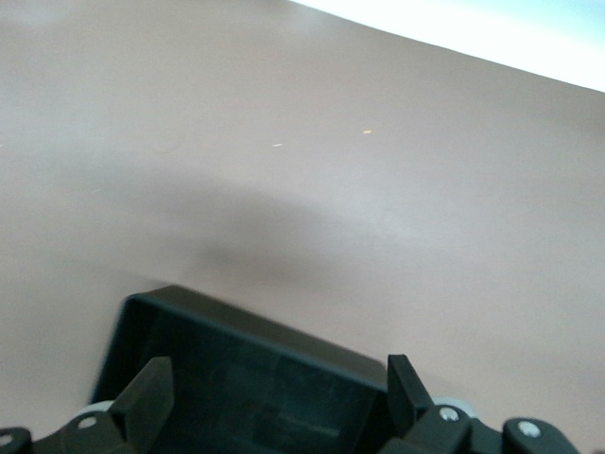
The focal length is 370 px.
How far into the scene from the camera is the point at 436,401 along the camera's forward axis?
0.467m

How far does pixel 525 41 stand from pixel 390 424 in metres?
0.481

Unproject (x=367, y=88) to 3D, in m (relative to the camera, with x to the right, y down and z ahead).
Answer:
(0.077, -0.172, 0.448)

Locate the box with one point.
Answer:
(248,326)

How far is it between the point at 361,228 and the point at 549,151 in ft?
0.817

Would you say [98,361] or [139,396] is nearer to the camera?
[139,396]

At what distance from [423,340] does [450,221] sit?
153 mm

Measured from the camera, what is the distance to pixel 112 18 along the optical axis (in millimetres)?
453

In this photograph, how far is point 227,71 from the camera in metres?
0.452

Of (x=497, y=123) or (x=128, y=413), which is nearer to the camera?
(x=128, y=413)

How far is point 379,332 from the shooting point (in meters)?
0.463

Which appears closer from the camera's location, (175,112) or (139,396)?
(139,396)

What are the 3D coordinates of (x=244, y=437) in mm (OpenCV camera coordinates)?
(-76, 261, 454)

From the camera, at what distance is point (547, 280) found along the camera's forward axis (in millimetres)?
454

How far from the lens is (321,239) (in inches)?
18.10

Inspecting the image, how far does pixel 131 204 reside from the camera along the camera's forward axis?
0.464 m

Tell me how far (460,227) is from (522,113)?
0.158 metres

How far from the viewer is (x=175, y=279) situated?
46.7cm
